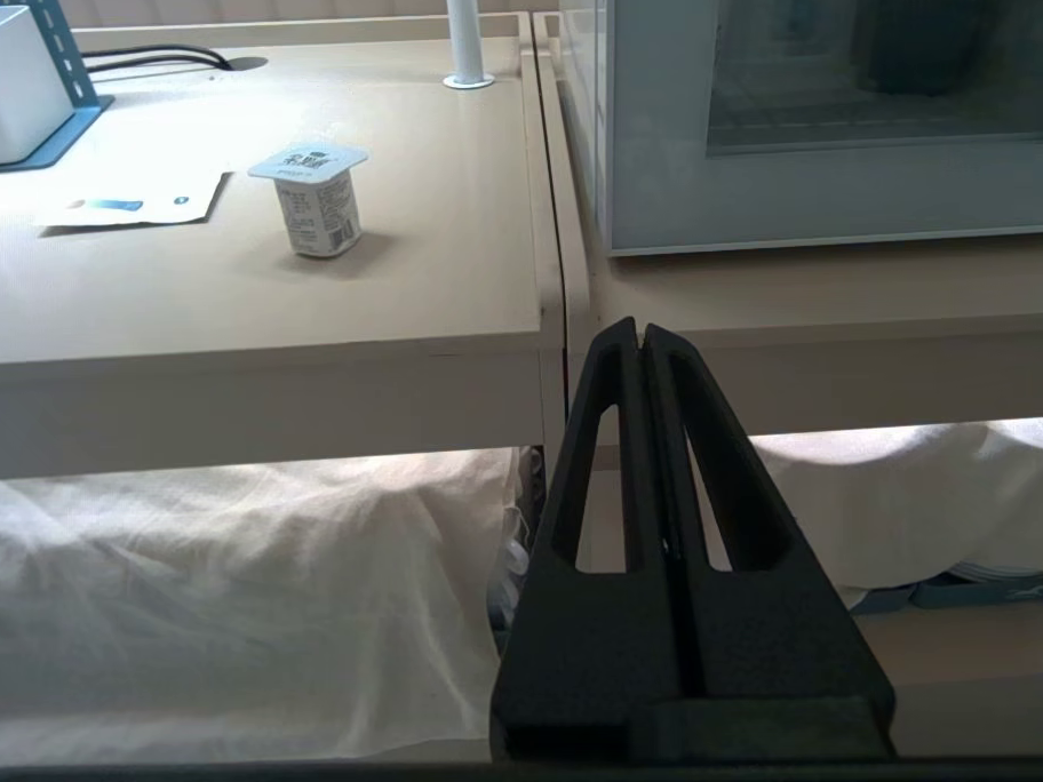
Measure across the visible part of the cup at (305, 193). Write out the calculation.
Real span ≈ 8.0 cm
Edge pixels: (301, 256), (309, 142)
Span in the image = √((309 - 301)² + (256 - 142)²) = 114 px
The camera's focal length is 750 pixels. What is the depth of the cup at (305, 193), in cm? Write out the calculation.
Depth = focal length · real span / span in the image = 750 · 8.0 / 114 = 52.6 cm
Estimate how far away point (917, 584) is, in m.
0.856
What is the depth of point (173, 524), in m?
0.756
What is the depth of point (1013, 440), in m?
0.738
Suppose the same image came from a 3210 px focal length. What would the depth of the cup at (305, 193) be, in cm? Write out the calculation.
Depth = focal length · real span / span in the image = 3210 · 8.0 / 114 = 225.3 cm
